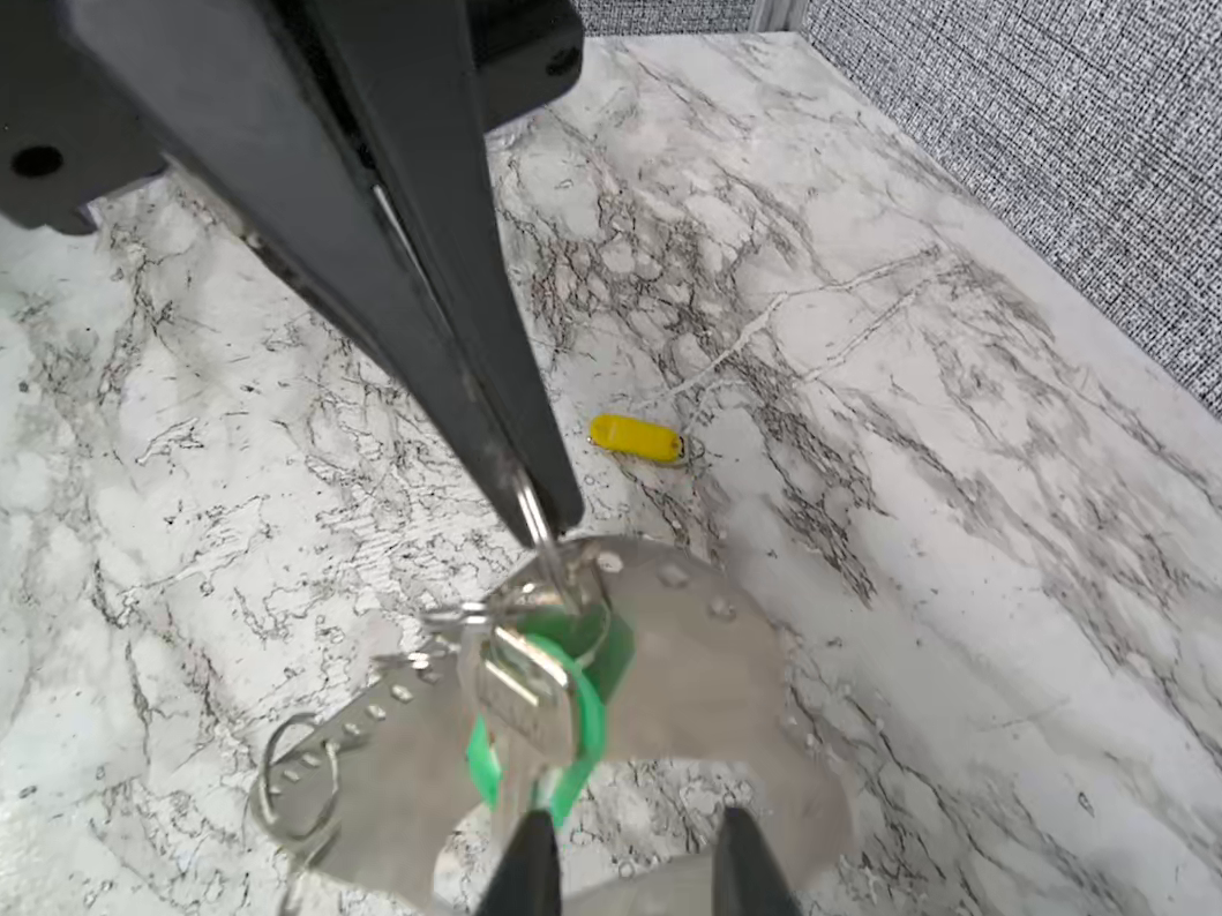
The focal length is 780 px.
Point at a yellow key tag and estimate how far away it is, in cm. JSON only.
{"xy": [637, 441], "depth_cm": 40.2}
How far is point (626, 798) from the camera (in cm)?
29.4
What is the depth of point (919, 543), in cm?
39.8
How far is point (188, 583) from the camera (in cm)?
31.7
